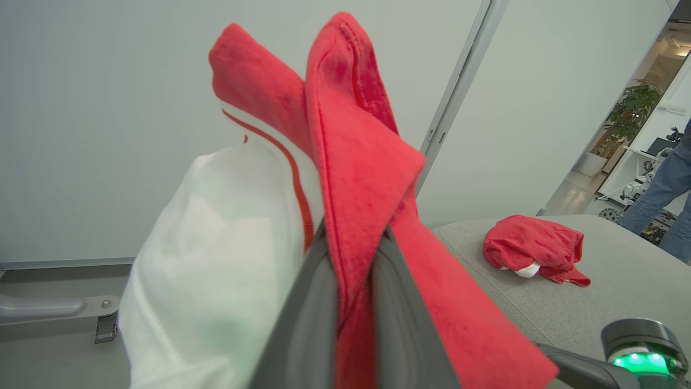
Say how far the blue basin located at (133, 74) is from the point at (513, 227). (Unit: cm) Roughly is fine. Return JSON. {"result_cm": null}
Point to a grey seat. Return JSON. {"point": [621, 281]}
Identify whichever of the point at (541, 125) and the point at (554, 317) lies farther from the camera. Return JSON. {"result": "point at (541, 125)"}
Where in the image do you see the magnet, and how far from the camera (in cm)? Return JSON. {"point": null, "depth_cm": null}
